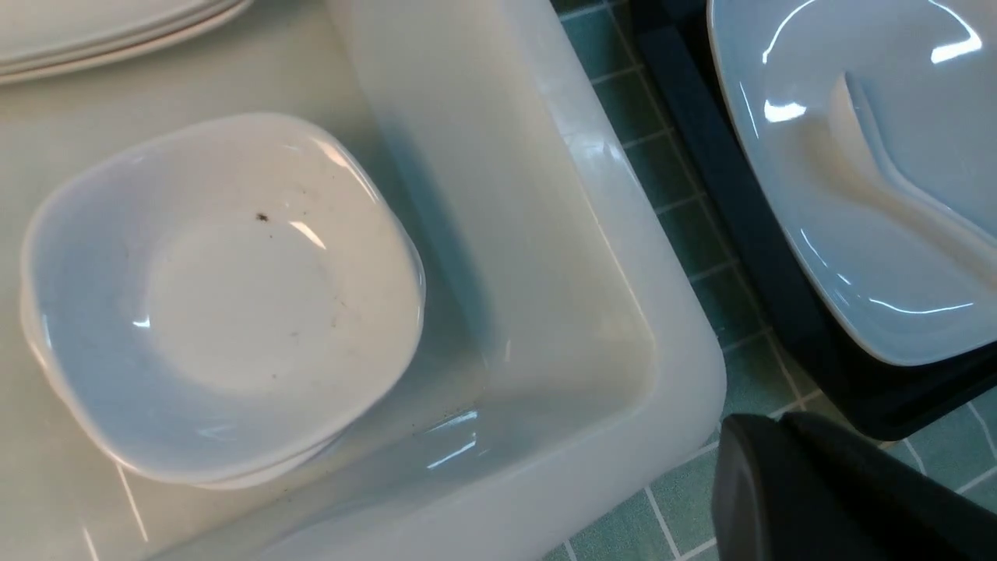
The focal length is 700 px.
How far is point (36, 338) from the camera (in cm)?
23.3
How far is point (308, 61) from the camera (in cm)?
34.8
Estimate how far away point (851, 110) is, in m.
0.408
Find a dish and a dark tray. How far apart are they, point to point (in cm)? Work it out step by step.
Dish: pixel (223, 283), depth ≈ 27.2 cm
Dark tray: pixel (891, 398), depth ≈ 37.2 cm
Gap across the image ≈ 31.8 cm
Depth gap = 37.2 - 27.2 = 10.0 cm
Straight-line distance = √(gap across the image² + depth gap²) = √(31.8² + 10.0²) = 33.3 cm
